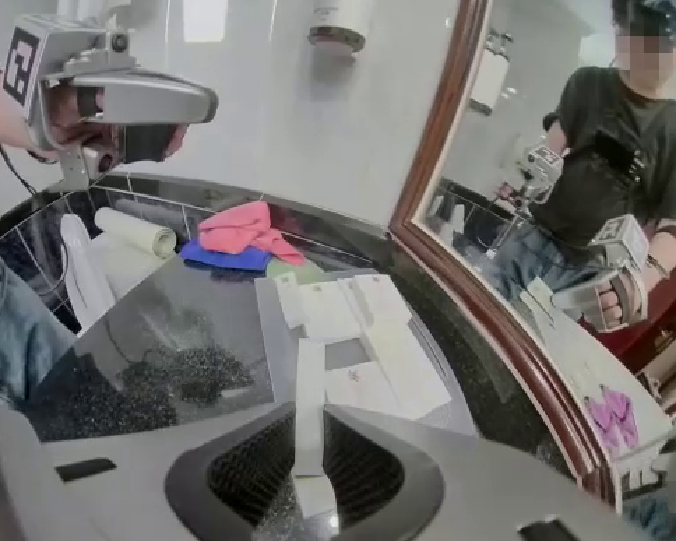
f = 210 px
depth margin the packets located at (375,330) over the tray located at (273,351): 5 cm
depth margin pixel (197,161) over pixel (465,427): 18 cm
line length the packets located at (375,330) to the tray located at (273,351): 11 cm
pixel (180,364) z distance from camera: 19 cm
